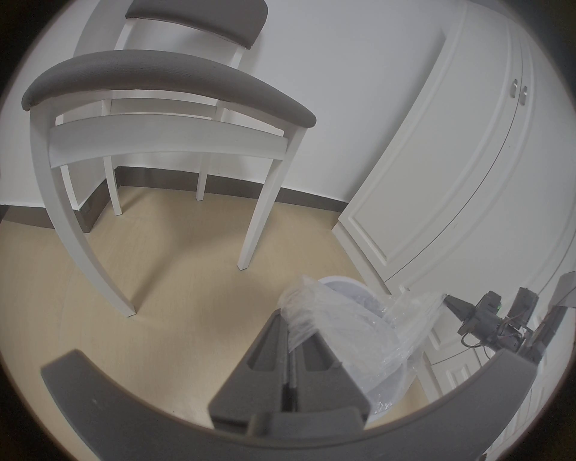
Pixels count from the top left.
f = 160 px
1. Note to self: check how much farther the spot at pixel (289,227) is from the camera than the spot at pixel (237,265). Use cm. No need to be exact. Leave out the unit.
28
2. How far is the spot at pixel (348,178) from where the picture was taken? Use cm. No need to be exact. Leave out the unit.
91
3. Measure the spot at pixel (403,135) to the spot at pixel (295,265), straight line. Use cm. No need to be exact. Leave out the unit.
70
